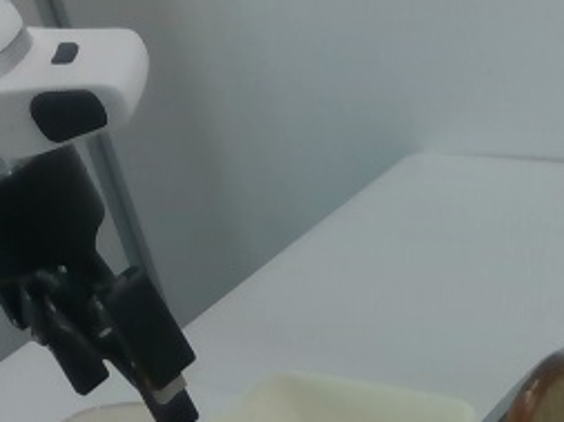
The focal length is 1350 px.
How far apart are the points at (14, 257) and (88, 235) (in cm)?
3.8
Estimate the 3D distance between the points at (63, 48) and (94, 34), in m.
0.020
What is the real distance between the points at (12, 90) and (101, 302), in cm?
10.7
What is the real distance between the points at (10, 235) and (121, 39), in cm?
10.7
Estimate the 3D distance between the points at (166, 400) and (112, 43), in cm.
18.0
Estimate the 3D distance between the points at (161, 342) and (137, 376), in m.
0.022
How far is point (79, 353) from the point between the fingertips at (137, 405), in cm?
5.0
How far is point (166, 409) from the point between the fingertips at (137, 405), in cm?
5.8
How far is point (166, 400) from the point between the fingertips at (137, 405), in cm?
6.3
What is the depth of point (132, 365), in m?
0.688
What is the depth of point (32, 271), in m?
0.659
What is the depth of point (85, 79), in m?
0.605
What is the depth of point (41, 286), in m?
0.702
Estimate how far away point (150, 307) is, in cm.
66.2
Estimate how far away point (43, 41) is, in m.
0.634
